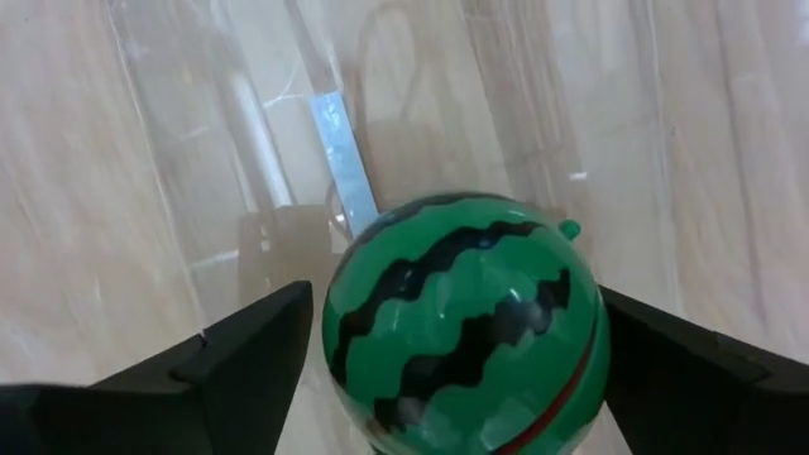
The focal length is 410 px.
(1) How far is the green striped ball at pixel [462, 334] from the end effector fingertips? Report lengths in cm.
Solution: 4.0 cm
